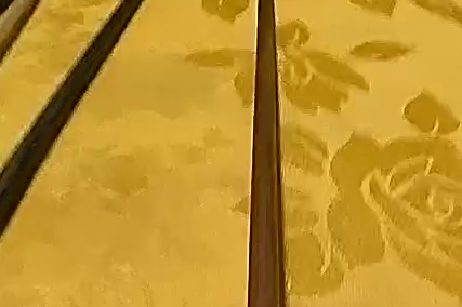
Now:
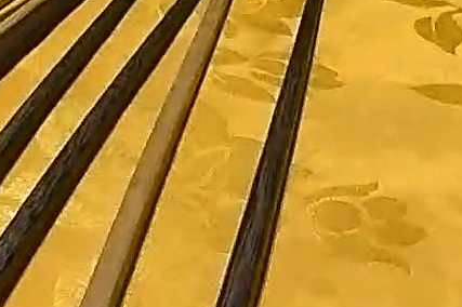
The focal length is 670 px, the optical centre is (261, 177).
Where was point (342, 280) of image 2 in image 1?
[63, 227]
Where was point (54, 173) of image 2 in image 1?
out of view
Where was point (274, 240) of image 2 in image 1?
[22, 198]
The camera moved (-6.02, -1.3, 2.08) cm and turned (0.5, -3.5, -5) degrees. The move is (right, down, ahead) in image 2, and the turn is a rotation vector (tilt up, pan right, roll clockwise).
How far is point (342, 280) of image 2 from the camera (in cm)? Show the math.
Same point in image 1: (63, 227)
Lens distortion: too large to triangulate
Depth ≈ 14.9 cm
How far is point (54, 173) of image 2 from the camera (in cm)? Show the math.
Same point in image 1: out of view, so can't triangulate
Depth ≈ 16.7 cm
